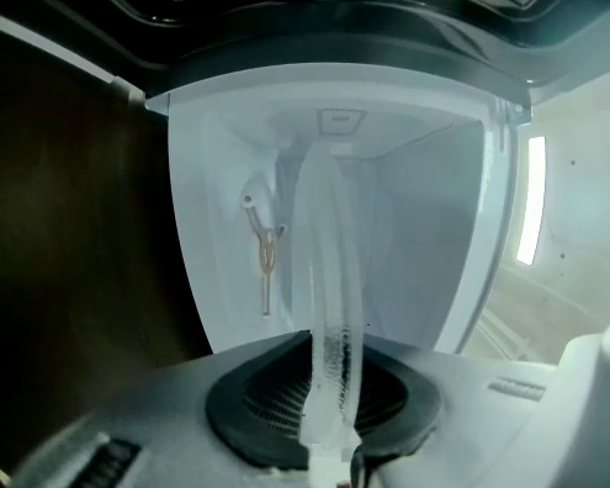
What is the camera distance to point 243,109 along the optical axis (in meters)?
0.100

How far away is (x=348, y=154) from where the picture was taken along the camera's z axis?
0.294m

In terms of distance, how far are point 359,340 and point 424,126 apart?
15.6 cm

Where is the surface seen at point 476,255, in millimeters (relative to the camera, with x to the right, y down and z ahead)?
(116, 8, 99)

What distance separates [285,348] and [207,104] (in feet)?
0.476

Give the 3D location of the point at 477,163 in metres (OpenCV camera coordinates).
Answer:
(0.105, -0.050, 0.083)

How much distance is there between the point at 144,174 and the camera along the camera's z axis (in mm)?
112

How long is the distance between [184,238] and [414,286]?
208mm

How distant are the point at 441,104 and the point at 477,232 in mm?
83

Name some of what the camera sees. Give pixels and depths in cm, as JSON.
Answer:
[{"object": "microwave", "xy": [419, 237], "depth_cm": 16.7}]

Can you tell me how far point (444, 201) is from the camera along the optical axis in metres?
0.123

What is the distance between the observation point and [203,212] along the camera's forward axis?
11.7 cm

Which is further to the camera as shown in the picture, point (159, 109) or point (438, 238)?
point (438, 238)

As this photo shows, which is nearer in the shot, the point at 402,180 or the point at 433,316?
the point at 433,316

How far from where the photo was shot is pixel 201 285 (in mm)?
131

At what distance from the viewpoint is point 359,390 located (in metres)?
0.075

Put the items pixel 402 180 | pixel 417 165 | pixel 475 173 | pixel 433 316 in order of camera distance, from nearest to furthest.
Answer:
1. pixel 475 173
2. pixel 433 316
3. pixel 417 165
4. pixel 402 180

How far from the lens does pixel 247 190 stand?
18.7 centimetres
